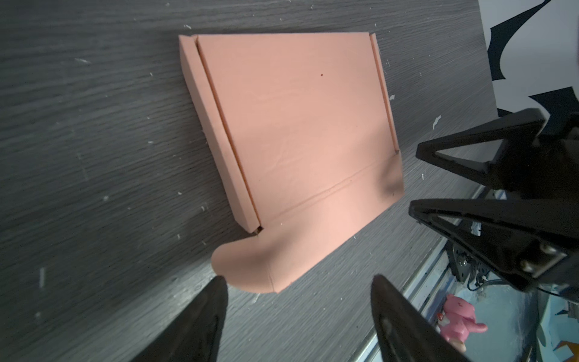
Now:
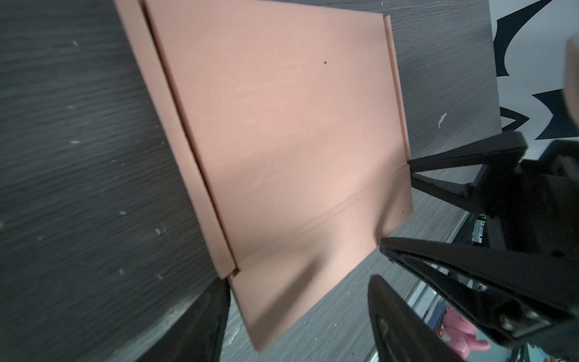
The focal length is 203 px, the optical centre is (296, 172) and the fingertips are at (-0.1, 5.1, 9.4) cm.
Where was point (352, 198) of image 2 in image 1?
[347, 180]
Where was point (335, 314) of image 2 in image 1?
[341, 290]
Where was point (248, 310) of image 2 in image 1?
[269, 258]
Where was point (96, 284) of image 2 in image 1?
[162, 244]
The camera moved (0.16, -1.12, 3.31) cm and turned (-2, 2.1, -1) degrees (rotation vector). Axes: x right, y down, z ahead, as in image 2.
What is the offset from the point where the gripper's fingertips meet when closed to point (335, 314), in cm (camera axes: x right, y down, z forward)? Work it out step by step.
In image 1: (341, 290)
Lens distortion: small
Corrected for the turn = (341, 290) rotated by (2, -2.1, 1) degrees = (331, 281)
Disparity in y = 281 - 314 = -33 px
Pixels from centre = 281 - 172 = 109 px
Depth = (focal length · move down - pixels from centre · move ahead) / disparity = (203 · (-1.12) - 109 · 3.31) / (-33) = (-227.36 - 360.79) / (-33) = -588.15 / (-33) = 17.8 cm
Right of the camera ≈ 3.4 cm
Down from the camera ≈ 11.7 cm
Offset = (right, down, depth) - fingertips = (3.4, 11.7, 17.8) - (-0.1, 5.1, 9.4) = (3.5, 6.6, 8.4) cm
Between the fingers? no
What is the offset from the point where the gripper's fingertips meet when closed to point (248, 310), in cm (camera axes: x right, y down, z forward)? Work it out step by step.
In image 1: (269, 258)
Lens distortion: small
Corrected for the turn = (269, 258) rotated by (2, -2.1, 1) degrees = (260, 250)
Disparity in y = 250 - 310 = -60 px
Pixels from centre = 250 - 172 = 78 px
Depth = (focal length · move down - pixels from centre · move ahead) / disparity = (203 · (-1.12) - 78 · 3.31) / (-60) = (-227.36 - 258.18) / (-60) = -485.54 / (-60) = 8.1 cm
Right of the camera ≈ -1.9 cm
Down from the camera ≈ 5.1 cm
Offset = (right, down, depth) - fingertips = (-1.9, 5.1, 8.1) - (-0.1, 5.1, 9.4) = (-1.8, 0.0, -1.3) cm
Between the fingers? yes
